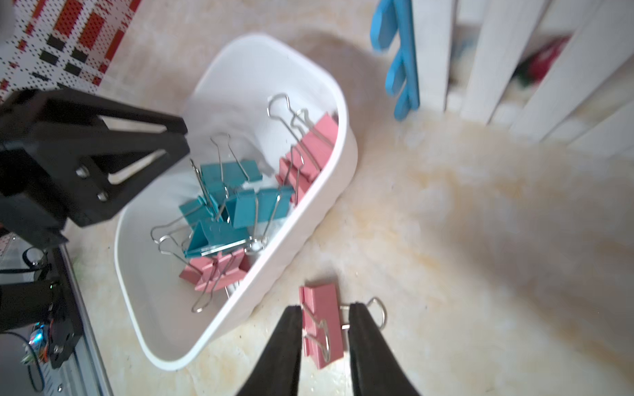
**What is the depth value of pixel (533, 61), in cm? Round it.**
Approx. 11 centimeters

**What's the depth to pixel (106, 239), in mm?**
Approx. 374 millimeters

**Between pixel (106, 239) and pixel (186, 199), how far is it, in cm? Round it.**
Approx. 22 centimeters

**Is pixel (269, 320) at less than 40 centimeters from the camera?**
Yep

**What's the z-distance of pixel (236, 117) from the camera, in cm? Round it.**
Approx. 25 centimeters

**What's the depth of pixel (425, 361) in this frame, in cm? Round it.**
Approx. 16 centimeters

